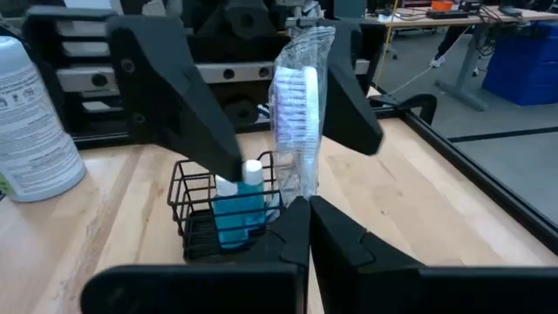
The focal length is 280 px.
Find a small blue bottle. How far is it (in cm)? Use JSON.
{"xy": [233, 238], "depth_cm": 31.1}
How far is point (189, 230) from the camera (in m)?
0.348
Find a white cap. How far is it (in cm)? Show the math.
Location: (253, 174)
Edges: (251, 159), (253, 185)
Span in pixels = √((253 - 251)² + (185 - 159)²) = 26 px
Physical span ≈ 2.8 cm
Depth = focal length × physical span / span in pixels = 280 × 2.8 / 26 = 30.2 cm
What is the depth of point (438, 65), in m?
3.278
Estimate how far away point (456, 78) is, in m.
3.021
